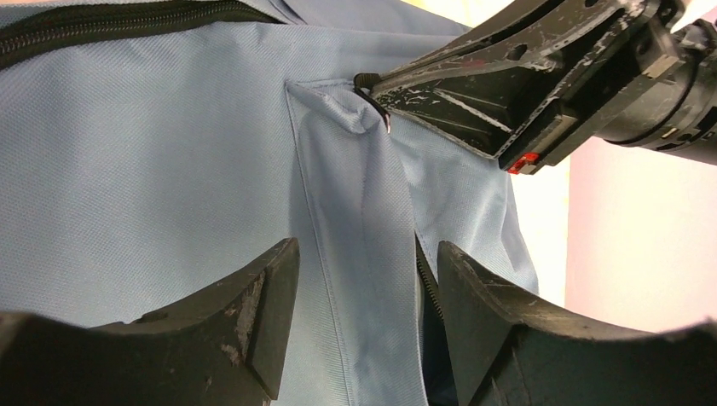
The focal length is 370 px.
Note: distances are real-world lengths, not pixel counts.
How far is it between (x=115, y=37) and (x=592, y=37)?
0.193m

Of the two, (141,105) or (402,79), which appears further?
(402,79)

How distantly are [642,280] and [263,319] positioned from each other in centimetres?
83.0

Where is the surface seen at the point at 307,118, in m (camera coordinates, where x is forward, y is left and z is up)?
(0.187, 0.026, 0.042)

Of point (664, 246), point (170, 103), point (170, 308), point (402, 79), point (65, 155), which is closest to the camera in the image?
point (170, 308)

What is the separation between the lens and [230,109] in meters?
0.177

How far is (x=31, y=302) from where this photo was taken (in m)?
0.140

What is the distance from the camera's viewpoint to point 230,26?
17.6 centimetres

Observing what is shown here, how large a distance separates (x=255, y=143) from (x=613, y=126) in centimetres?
17.6

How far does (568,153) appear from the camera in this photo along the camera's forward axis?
0.188 metres

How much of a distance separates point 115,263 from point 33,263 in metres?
0.026

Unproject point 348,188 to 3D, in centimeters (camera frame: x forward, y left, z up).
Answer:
(18.3, 0.5, 0.7)

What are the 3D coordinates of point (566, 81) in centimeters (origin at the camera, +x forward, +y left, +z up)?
(16.2, -9.3, 5.5)

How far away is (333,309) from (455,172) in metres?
0.104

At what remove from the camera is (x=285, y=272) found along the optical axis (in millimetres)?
125

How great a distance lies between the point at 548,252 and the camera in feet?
2.187

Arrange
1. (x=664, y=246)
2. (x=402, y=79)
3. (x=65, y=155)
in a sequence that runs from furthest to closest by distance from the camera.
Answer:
(x=664, y=246) > (x=402, y=79) > (x=65, y=155)

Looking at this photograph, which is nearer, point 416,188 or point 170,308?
point 170,308

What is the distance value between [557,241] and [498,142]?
1.933ft

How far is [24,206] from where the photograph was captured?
135 millimetres

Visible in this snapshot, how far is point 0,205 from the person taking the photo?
13.0 cm

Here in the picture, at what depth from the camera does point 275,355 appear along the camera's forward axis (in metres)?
0.114

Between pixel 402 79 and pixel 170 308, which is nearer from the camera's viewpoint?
pixel 170 308
